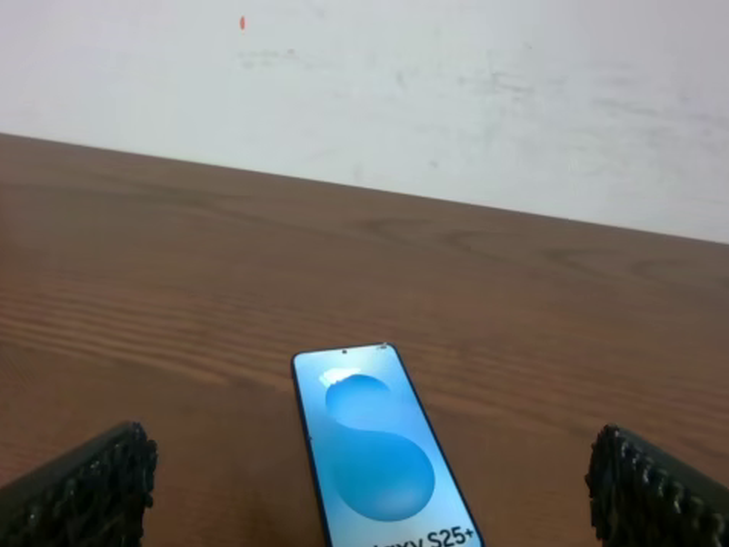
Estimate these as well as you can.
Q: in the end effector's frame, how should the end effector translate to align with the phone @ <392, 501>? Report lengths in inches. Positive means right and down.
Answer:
(0.3, 5.7)
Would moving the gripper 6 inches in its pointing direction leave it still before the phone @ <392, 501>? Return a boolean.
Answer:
false
